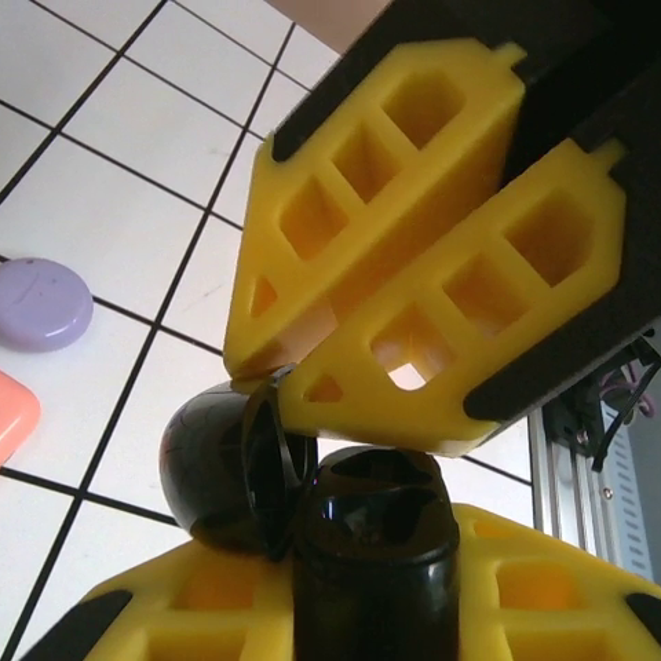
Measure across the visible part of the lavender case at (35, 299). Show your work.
Real span ≈ 4.7 cm
Endpoints: (35, 258), (35, 351)
Span in the image = 351 - 258 = 93 px
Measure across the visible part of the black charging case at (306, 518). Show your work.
Real span ≈ 3.5 cm
Endpoints: (176, 518), (453, 518)
Span in the image = 453 - 176 = 277 px
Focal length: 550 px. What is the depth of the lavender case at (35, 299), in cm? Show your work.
Distance from the camera = focal length × real span / span in the image = 550 × 4.7 / 93 = 27.8 cm
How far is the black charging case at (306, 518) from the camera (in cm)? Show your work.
Distance from the camera = focal length × real span / span in the image = 550 × 3.5 / 277 = 6.9 cm
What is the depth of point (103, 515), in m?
0.25
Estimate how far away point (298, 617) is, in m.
0.06
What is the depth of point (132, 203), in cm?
34.0
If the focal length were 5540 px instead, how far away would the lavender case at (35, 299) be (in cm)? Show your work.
Distance from the camera = focal length × real span / span in the image = 5540 × 4.7 / 93 = 280.0 cm
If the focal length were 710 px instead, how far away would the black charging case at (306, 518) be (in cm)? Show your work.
Distance from the camera = focal length × real span / span in the image = 710 × 3.5 / 277 = 9.0 cm
